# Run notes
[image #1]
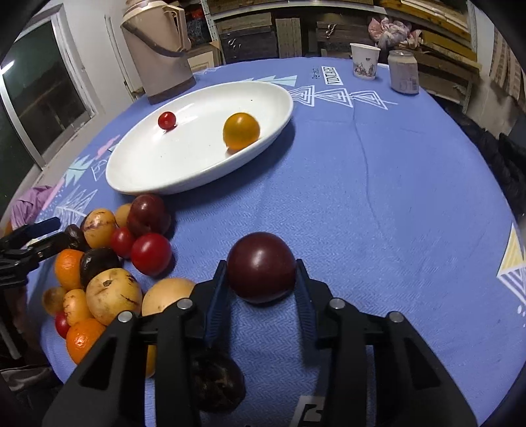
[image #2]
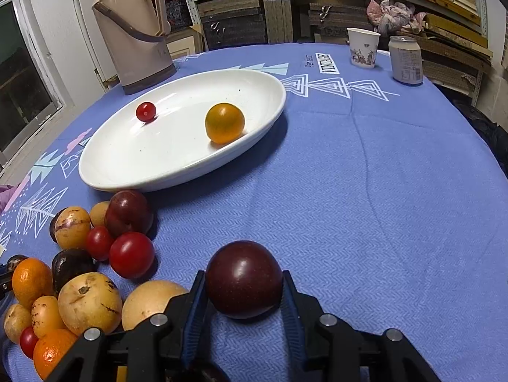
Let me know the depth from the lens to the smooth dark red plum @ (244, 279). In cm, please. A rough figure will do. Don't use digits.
Ten centimetres.
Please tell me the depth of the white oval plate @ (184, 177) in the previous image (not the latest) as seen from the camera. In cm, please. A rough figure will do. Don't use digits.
Fifteen centimetres.
